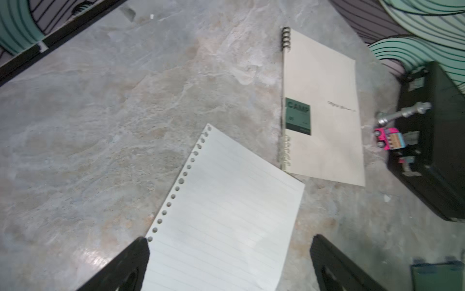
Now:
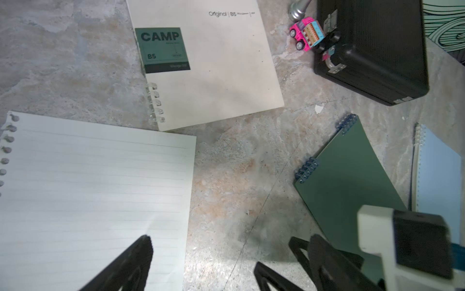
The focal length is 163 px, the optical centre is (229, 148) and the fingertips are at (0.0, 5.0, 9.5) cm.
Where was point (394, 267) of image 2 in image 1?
out of view
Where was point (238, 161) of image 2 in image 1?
[324, 216]
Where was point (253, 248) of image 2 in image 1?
out of view
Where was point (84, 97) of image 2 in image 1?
[245, 129]
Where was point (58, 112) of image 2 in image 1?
[230, 133]
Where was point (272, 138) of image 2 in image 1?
[350, 208]
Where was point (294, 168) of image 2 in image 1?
[362, 241]
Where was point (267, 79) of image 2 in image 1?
[356, 161]
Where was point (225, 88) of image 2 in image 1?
[329, 156]
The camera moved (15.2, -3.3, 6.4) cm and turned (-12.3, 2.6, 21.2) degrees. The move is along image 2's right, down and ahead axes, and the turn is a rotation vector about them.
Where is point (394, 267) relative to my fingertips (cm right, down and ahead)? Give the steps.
Same point in image 1: out of view, so can't triangulate
Depth ≈ 11.5 cm
Right of the camera ≈ 11.7 cm
Down from the camera ≈ 7.8 cm
From the fingertips = (right, down, depth) - fingertips = (11.7, 7.8, 11.5) - (0.0, 5.0, 9.5) = (11.7, 2.8, 2.0) cm
Would closing now pinch that exact spot? no
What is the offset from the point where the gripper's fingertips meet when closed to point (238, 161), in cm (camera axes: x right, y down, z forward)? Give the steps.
Same point in image 1: (324, 216)
Lens distortion: small
Corrected for the turn = (324, 216) rotated by (12.3, -2.6, -21.2) degrees = (322, 143)
Parallax in x = 322 - 238 = 84 px
Pixels from centre = 322 - 229 = 93 px
Depth = (focal length * move right - pixels from centre * move ahead) / parallax = (163 * 15.2 - 93 * 6.4) / 84 = (2477.6 - 595.2) / 84 = 1882.4 / 84 = 22.4 cm
Right of the camera = (x - centre x) * depth / focal length = (238 - 229) * 22.4 / 163 = 1.2 cm
Down from the camera = (y - centre y) * depth / focal length = (161 - 148) * 22.4 / 163 = 1.8 cm
From the fingertips = (right, down, depth) - fingertips = (1.2, 1.8, 22.4) - (0.0, 5.0, 9.5) = (1.2, -3.2, 12.9) cm
Would closing now pinch that exact spot? no
